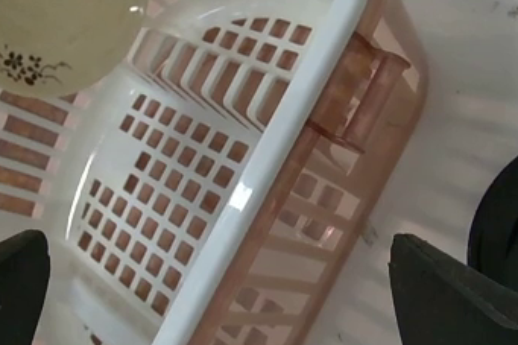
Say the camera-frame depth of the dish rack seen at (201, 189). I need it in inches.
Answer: 18.2
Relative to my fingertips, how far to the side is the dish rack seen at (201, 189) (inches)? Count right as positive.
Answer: -1.0
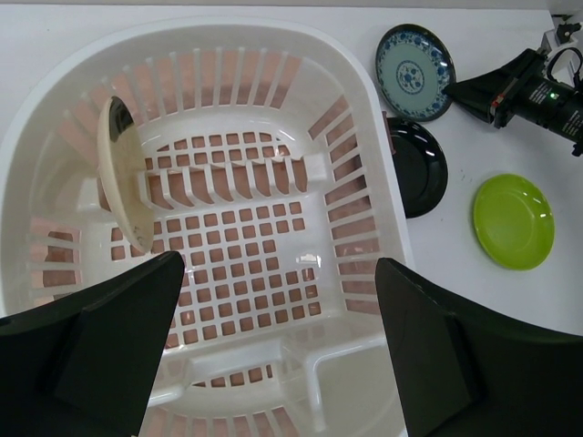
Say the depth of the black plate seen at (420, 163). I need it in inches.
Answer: 20.9
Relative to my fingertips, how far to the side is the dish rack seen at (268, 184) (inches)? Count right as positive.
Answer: -1.0
